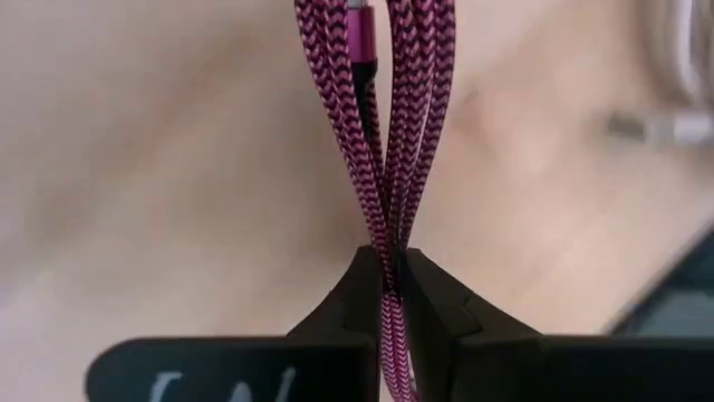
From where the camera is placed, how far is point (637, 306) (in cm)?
18.9

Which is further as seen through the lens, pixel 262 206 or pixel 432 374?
pixel 262 206

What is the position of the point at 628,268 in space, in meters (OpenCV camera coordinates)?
(0.133, 0.031, 0.177)

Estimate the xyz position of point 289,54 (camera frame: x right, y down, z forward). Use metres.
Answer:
(-0.018, -0.038, 0.092)

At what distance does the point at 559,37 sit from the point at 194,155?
12.0 centimetres

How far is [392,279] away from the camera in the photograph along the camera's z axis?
9.9 cm

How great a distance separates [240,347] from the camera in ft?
0.115

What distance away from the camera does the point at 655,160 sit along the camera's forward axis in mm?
158

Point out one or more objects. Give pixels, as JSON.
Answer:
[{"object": "magenta braided USB cable", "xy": [408, 133]}]

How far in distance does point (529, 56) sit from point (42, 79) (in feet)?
0.431

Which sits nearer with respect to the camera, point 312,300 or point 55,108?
point 55,108

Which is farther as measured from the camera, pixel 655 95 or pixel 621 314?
pixel 621 314

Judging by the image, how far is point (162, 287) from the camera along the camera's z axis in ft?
0.323

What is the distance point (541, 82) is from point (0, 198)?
15.4 cm

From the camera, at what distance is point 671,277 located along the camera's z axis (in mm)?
188

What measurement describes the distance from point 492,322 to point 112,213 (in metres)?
0.090

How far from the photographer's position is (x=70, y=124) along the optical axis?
8.0cm

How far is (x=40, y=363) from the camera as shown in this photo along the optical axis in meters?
0.093
